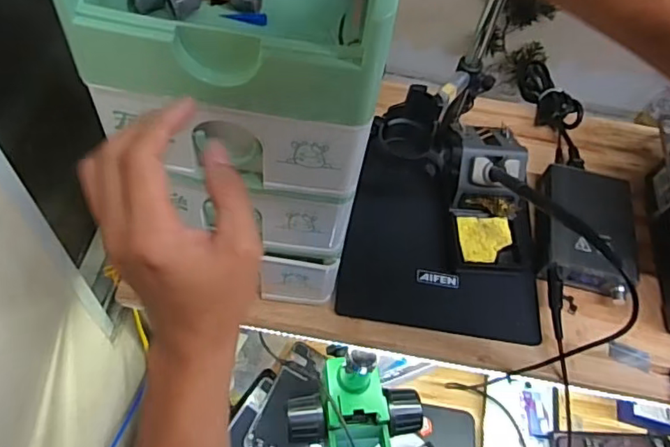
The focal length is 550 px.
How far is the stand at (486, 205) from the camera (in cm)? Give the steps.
Endpoints: (490, 126), (490, 265)
Actual size ≈ 14.5 cm
Size in the image = 265 − 126 = 139 px
Depth = focal length × actual size / size in the image = 550 × 14.5 / 139 = 57.4 cm
